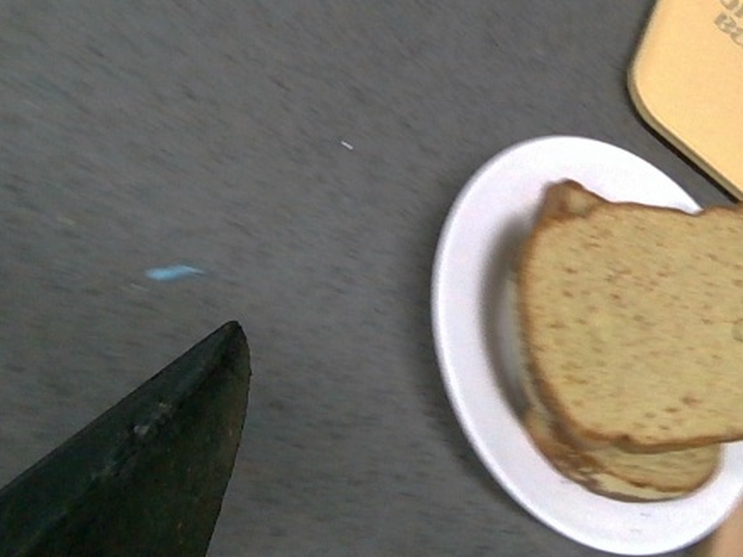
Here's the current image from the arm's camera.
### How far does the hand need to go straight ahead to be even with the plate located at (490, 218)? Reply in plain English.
Moving straight along its axis, the tool tip reaches the level of the plate located at (490, 218) after 20.0 centimetres.

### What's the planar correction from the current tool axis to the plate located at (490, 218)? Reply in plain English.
Aligning the claw with the plate located at (490, 218) in gripper coordinates takes 0.2 centimetres to the right and 8.9 centimetres down.

